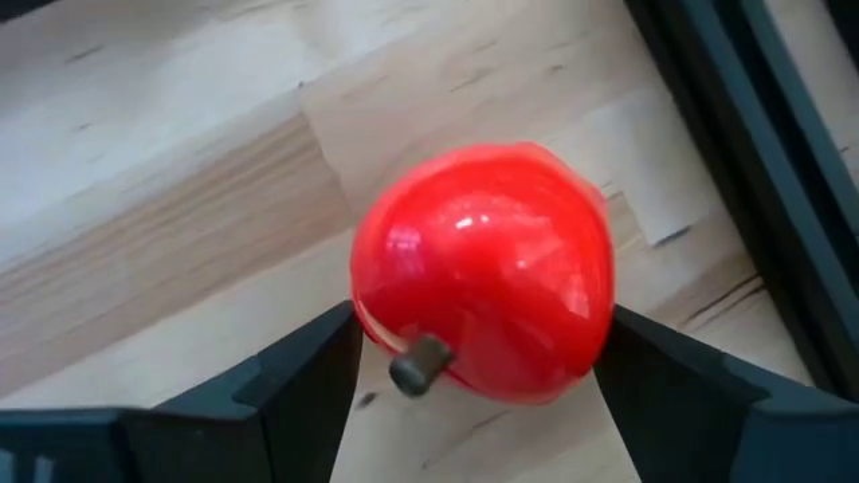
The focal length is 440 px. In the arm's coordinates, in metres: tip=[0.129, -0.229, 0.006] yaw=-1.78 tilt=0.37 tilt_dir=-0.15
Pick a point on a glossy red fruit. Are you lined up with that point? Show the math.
Glossy red fruit: pixel (485, 273)
Going straight down, the gripper lands at: (479, 318)
Error right in the picture ~ -0.001 m
Error up in the picture ~ 0.013 m
Picture right, in the arm's axes = (cos(yaw), sin(yaw)) = (cos(-1.78), sin(-1.78)) = (-0.208, -0.978)
Picture up, in the arm's axes = (-sin(yaw), cos(yaw)) = (0.978, -0.208)
Move = error right * picture right + error up * picture up = -0.001 * (-0.208, -0.978) + 0.013 * (0.978, -0.208) = (0.013, -0.002) m
Goal = tip + move = (0.129, -0.229) + (0.013, -0.002) = (0.142, -0.231) m
Distance to move = sqrt(0.013**2 + (-0.002)**2) = 0.013 m
Lined up (within 0.02 m)? 0.013 < 0.02, so yes
